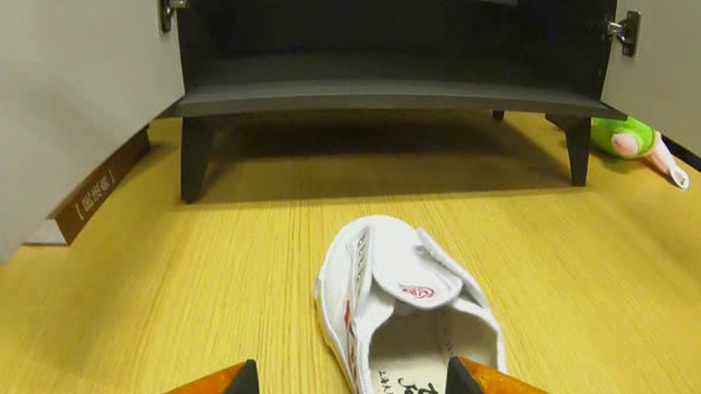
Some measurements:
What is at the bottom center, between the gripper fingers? A white shoe
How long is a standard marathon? About 42.2 kilometers
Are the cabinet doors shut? No, they are open.
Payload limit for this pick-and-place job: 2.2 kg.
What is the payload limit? 2.2 kg
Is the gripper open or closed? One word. Open
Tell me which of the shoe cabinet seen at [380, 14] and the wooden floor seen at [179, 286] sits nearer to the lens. the wooden floor
